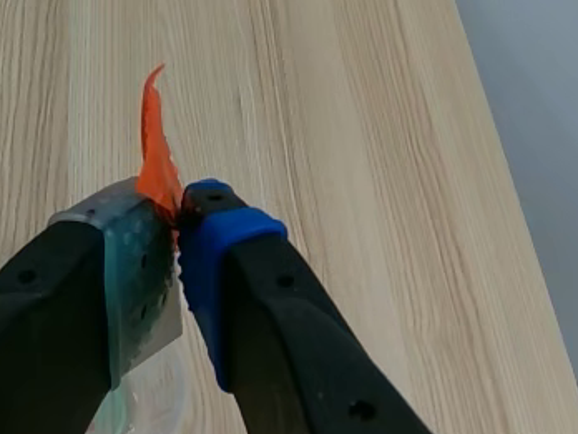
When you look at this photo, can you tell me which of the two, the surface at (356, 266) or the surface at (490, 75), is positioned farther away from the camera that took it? The surface at (490, 75)
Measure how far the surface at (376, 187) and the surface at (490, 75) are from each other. 43.1 centimetres
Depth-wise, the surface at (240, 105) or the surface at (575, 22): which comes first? The surface at (240, 105)
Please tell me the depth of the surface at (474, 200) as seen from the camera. 59.2 centimetres
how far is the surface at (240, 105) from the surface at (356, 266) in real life 16.5 centimetres
